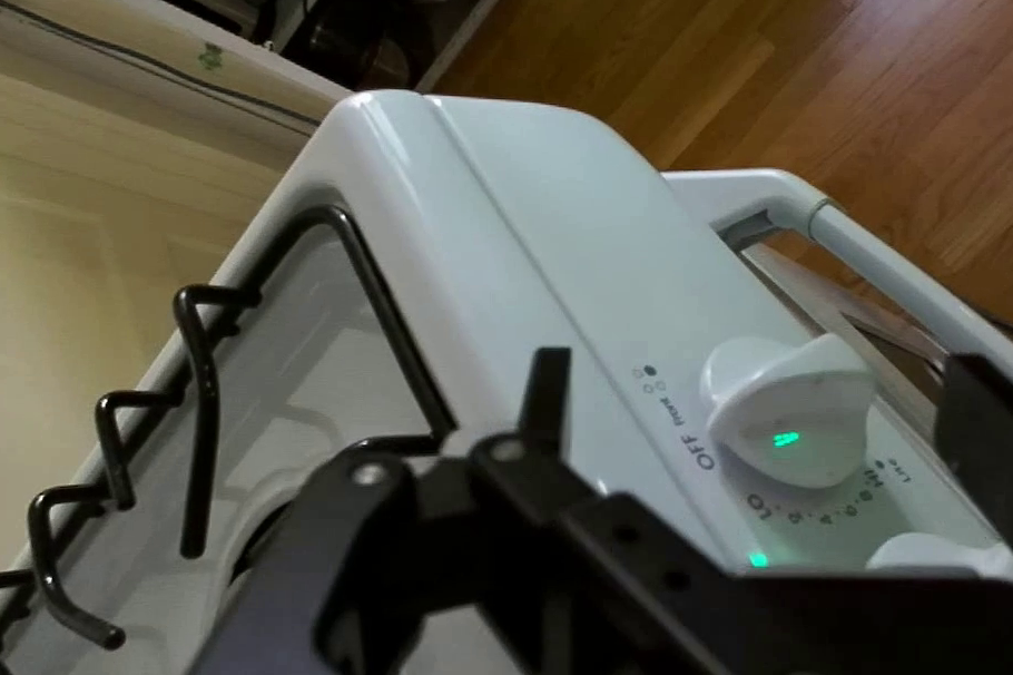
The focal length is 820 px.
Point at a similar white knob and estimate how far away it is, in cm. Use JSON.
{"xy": [785, 392], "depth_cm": 21.7}
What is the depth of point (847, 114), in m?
1.208
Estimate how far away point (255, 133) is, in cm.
139.2
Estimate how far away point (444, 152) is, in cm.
28.4
